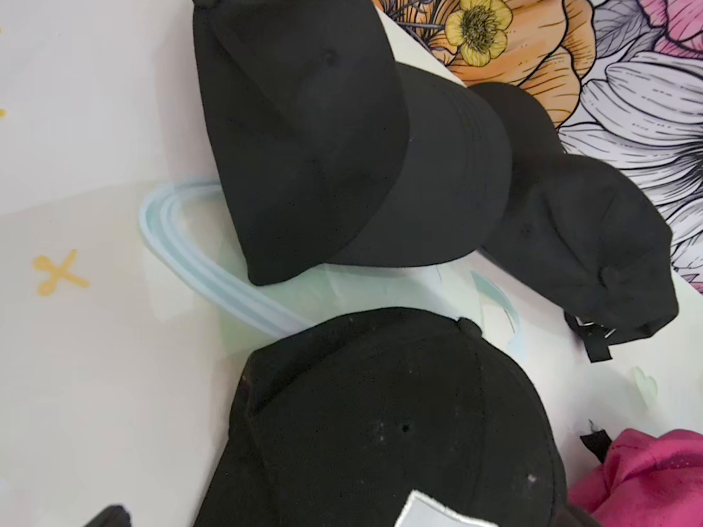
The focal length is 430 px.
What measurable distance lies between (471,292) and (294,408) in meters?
0.191

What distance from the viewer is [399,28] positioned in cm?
40.8

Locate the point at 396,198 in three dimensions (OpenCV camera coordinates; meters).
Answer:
(0.028, -0.037, 0.272)

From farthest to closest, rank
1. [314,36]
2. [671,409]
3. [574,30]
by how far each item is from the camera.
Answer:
[671,409] > [574,30] > [314,36]

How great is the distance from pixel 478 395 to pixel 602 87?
1.099ft

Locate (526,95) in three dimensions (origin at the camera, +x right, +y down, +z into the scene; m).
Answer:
(0.166, -0.149, 0.423)

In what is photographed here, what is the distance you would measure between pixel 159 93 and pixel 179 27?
2.17 inches

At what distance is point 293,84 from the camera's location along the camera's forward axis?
0.680 ft

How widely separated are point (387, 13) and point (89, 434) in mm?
397

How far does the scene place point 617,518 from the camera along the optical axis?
0.810ft

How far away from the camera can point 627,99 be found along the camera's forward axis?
1.323 ft

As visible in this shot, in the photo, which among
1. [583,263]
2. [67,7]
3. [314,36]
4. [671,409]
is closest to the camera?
[314,36]

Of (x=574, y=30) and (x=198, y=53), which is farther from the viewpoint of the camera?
(x=574, y=30)

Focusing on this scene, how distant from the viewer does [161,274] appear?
8.70 inches

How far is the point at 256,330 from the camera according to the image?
23.5 cm

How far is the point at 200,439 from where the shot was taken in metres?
0.201

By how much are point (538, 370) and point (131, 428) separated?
281mm

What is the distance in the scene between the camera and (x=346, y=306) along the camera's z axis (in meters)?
0.269

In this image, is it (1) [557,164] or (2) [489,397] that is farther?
(1) [557,164]

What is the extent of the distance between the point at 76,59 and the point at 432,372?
246mm

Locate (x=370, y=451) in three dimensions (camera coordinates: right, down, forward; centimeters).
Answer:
(0.7, 7.3, 17.5)

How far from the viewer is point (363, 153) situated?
235mm

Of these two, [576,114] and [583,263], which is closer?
[583,263]
